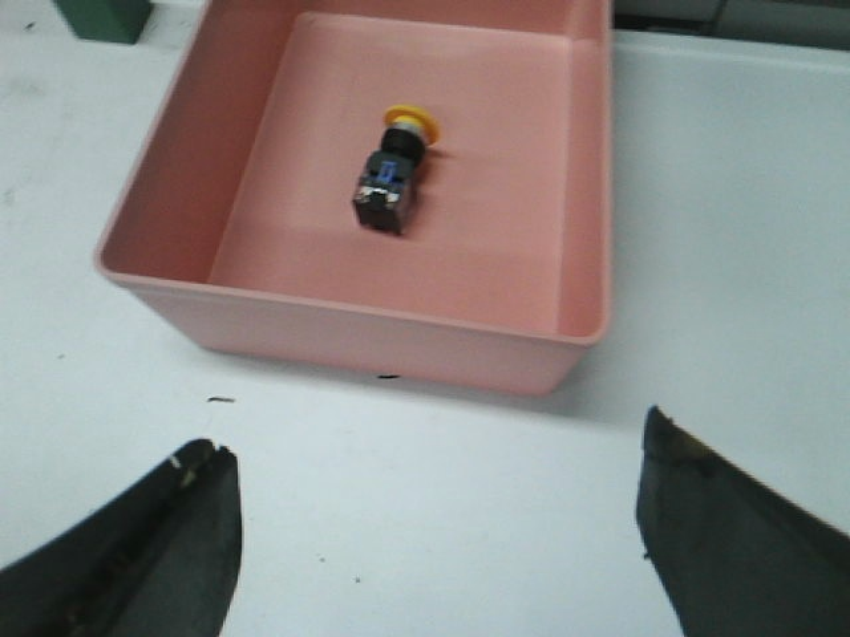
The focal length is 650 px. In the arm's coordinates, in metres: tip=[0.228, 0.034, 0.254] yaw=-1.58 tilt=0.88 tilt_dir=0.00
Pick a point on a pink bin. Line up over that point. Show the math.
Pink bin: pixel (234, 235)
Where the gripper would land: (445, 609)
Offset right in the picture ≈ -0.130 m
Offset up in the picture ≈ 0.219 m
Picture right, in the arm's axes = (cos(yaw), sin(yaw)) = (cos(-1.58), sin(-1.58)) = (-0.009, -1.000)
Picture up, in the arm's axes = (-sin(yaw), cos(yaw)) = (1.000, -0.009)
Move = offset right × picture right + offset up × picture up = -0.130 × (-0.009, -1.000) + 0.219 × (1.000, -0.009) = (0.220, 0.128) m
Target = tip + move = (0.228, 0.034) + (0.220, 0.128) = (0.448, 0.162) m
Distance to move = √(0.220² + 0.128²) = 0.255 m
Already lined up (within 0.02 m)? 0.255 ≥ 0.02, so no
